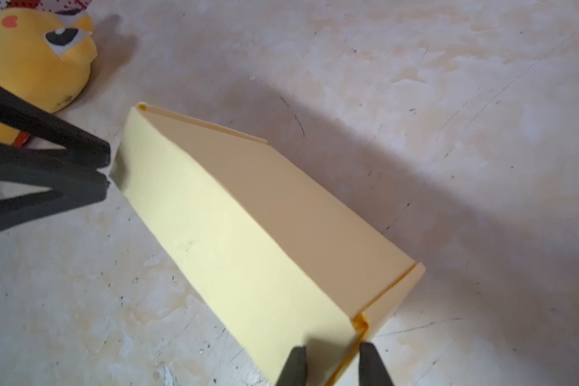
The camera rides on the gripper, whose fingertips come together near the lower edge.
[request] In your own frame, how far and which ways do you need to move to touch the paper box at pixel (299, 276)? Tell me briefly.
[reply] Move 0.010 meters left, 0.020 meters up and 0.018 meters forward.
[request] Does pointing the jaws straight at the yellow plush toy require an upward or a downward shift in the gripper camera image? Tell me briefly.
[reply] Move up in the image.
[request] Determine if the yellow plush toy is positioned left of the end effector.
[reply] yes
